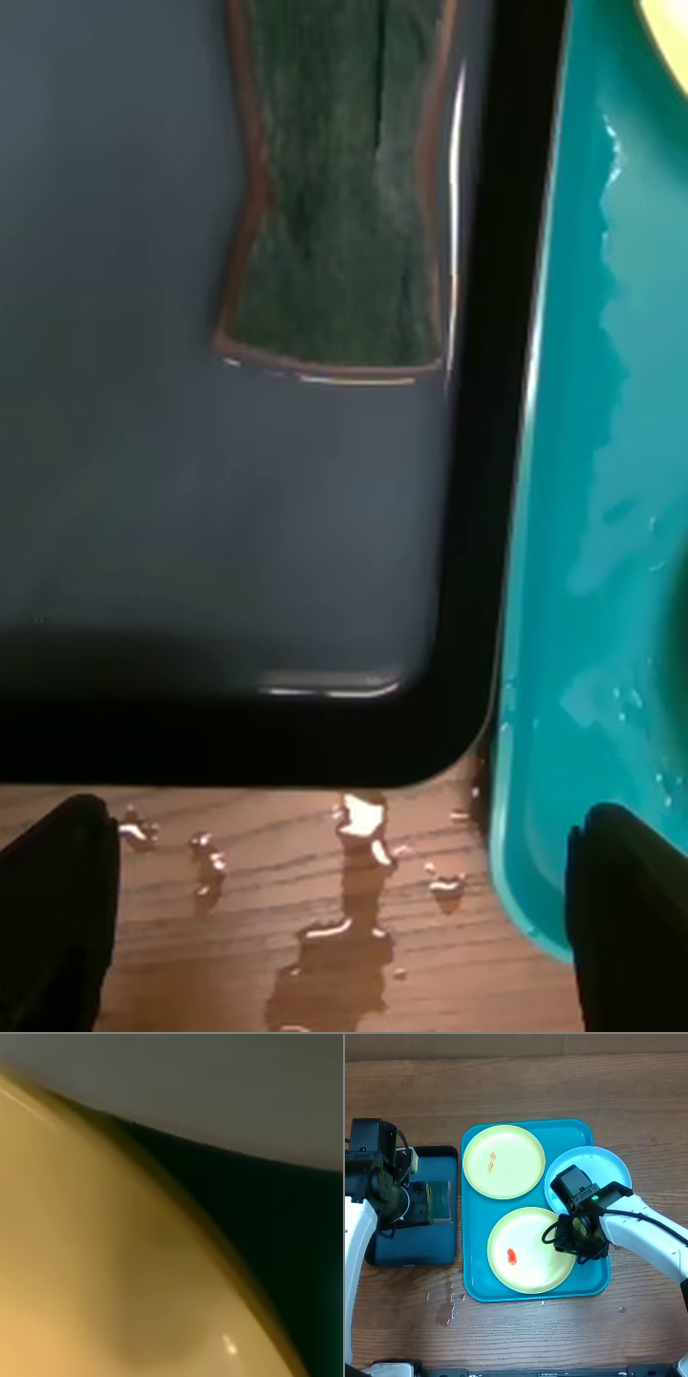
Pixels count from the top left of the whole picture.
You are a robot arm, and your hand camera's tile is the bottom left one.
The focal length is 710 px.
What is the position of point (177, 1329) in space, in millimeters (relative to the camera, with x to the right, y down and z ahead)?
(1, 19, 107)

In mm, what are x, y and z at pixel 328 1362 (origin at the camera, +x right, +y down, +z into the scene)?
(24, 24, 105)

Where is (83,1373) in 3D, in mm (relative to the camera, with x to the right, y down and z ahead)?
(-13, 27, 115)

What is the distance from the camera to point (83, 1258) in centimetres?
10.8

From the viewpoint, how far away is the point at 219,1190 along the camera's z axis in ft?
0.33

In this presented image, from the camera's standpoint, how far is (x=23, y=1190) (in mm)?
107

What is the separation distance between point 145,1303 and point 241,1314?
0.58 inches

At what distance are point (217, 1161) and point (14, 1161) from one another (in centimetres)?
3.0

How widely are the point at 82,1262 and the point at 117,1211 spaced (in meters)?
0.01

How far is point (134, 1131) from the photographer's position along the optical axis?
0.10 metres

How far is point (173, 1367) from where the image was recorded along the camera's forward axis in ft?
0.36

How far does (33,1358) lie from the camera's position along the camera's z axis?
117 mm

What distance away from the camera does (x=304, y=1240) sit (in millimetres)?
99

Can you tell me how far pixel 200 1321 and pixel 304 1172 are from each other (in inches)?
1.09

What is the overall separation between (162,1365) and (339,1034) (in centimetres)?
5.7

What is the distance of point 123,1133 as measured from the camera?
10.1 cm

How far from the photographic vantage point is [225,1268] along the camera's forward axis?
0.335ft
